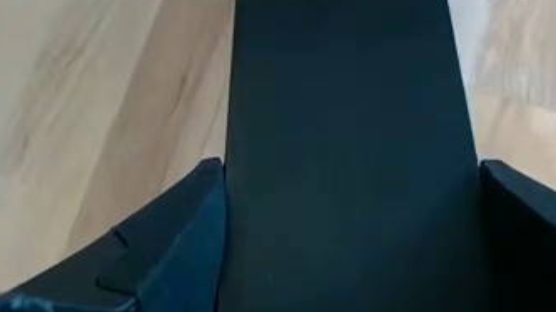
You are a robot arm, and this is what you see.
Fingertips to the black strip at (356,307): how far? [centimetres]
2.9

